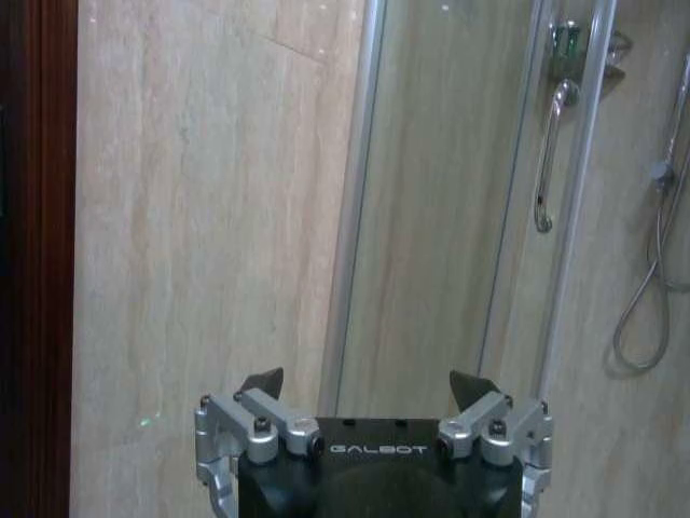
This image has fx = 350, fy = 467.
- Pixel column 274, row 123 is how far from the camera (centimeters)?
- 71.3 cm
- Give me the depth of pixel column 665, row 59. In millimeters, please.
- 1094 mm
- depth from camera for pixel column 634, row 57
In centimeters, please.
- 116.0 cm
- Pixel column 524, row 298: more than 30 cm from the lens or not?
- yes
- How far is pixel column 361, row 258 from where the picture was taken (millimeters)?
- 811 mm
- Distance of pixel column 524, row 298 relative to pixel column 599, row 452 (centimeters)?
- 95.7 cm
